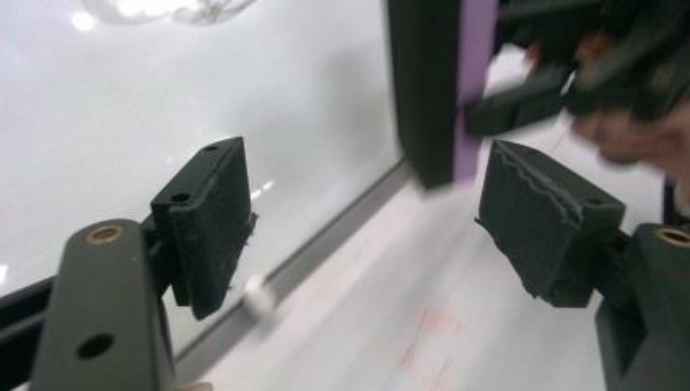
1. Where in the image can you see an eraser?
<443, 90>
